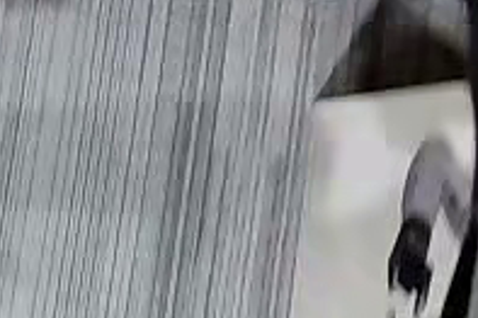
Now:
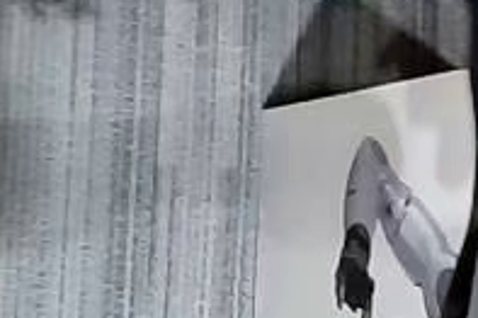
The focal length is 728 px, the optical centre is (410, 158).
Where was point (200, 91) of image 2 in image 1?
[260, 75]
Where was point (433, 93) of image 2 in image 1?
out of view
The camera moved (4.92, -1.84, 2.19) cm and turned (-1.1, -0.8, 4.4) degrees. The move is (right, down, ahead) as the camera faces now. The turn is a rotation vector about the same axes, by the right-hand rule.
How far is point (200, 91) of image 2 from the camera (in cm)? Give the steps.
In image 1: (260, 75)
Lens distortion: small
Without the rotation = (260, 75) rotated by (1.1, 0.8, -4.4) degrees = (264, 72)
Parallax in x = 264 − 200 = 64 px
Pixels from centre = 264 − 410 = -146 px
Depth = (focal length × move right − pixels from centre × move ahead) / parallax = (728 × 4.92 − (-146) × 2.19) / 64 = (3581.76 − (-319.74)) / 64 = 3901.5 / 64 = 61.0 cm
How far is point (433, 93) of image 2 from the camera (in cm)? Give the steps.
In image 1: out of view, so can't triangulate
Depth by eye ≈ 43.5 cm
